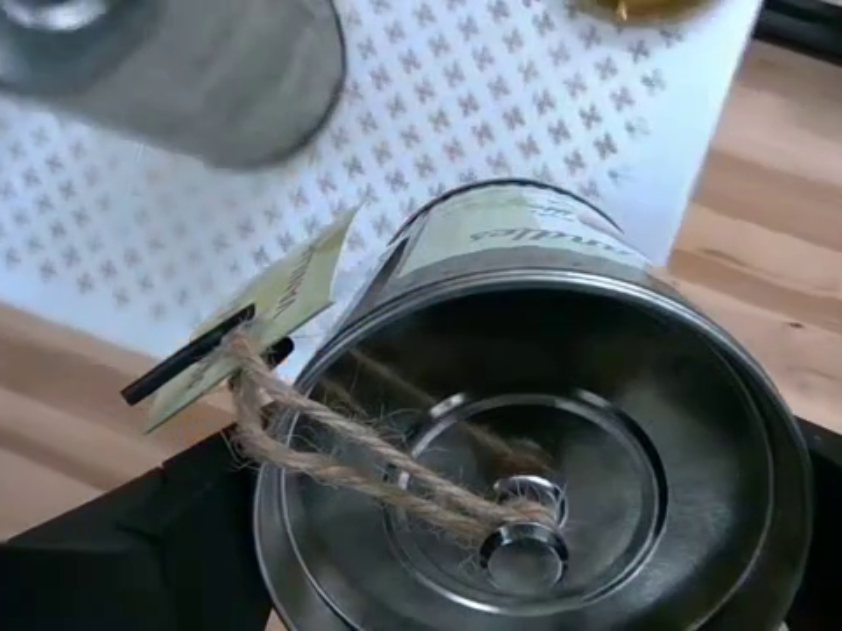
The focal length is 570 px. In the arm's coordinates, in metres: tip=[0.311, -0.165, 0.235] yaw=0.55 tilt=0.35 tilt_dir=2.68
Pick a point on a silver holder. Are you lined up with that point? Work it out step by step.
Silver holder: pixel (535, 458)
Going straight down, the gripper lands at: (523, 414)
Error right in the image ≈ 0.006 m
Error up in the image ≈ 0.001 m
Image right, in the arm's axes = (cos(yaw), sin(yaw)) = (cos(0.55), sin(0.55)) = (0.853, 0.523)
Image up, in the arm's axes = (-sin(yaw), cos(yaw)) = (-0.523, 0.853)
Move = error right · image right + error up · image up = 0.006 · (0.853, 0.523) + 0.001 · (-0.523, 0.853) = (0.005, 0.004) m
Goal = tip + move = (0.311, -0.165) + (0.005, 0.004) = (0.316, -0.161) m
Distance to move = √(0.005² + 0.004²) = 0.006 m
Lined up (within 0.02 m)? 0.006 < 0.02, so yes
